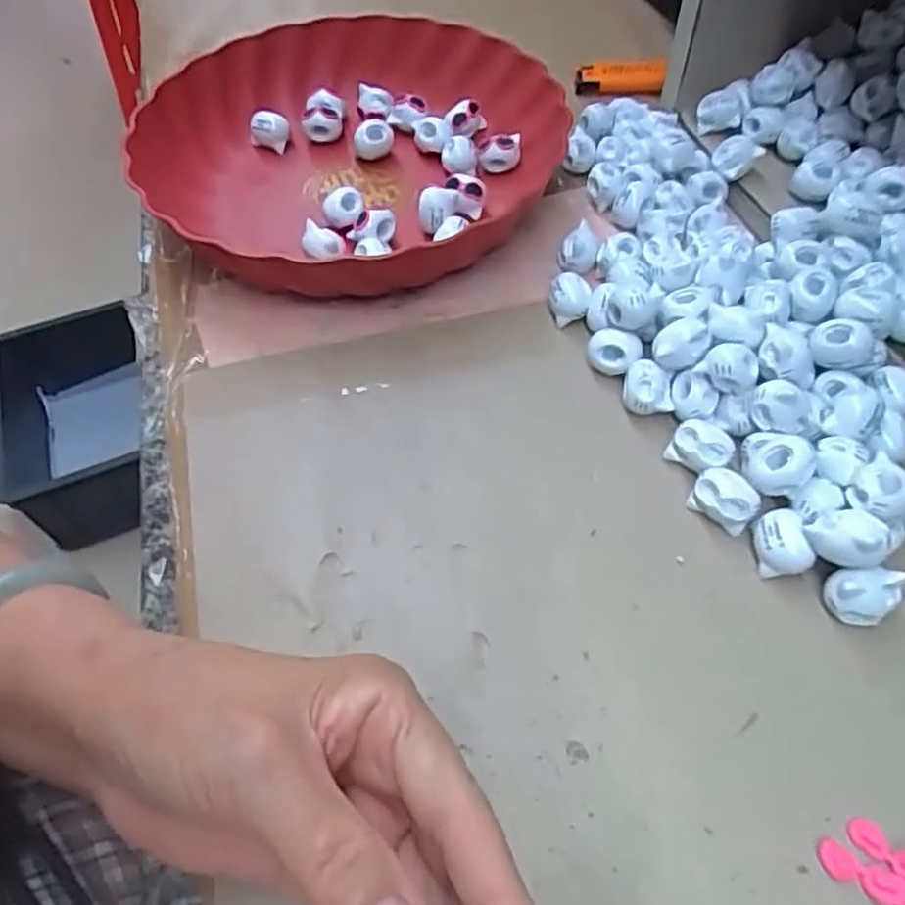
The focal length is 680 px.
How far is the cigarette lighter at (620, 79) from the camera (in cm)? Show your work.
Edges: (575, 77), (666, 77)
Actual span ≈ 6.4 cm
Apparent span = 666 - 575 = 91 px
Depth = focal length × actual span / apparent span = 680 × 6.4 / 91 = 47.8 cm
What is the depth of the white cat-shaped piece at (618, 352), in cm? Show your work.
Edges: (586, 352), (643, 352)
Actual span ≈ 2.8 cm
Apparent span = 643 - 586 = 57 px
Depth = focal length × actual span / apparent span = 680 × 2.8 / 57 = 33.4 cm
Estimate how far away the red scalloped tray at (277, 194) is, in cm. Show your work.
Edges: (125, 149), (566, 149)
Actual span ≈ 26.0 cm
Apparent span = 566 - 125 = 441 px
Depth = focal length × actual span / apparent span = 680 × 26.0 / 441 = 40.1 cm
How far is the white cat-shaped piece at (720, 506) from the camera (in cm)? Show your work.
Edges: (696, 479), (755, 518)
Actual span ≈ 3.0 cm
Apparent span = √((755 - 696)² + (518 - 479)²) = 71 px
Depth = focal length × actual span / apparent span = 680 × 3.0 / 71 = 28.7 cm
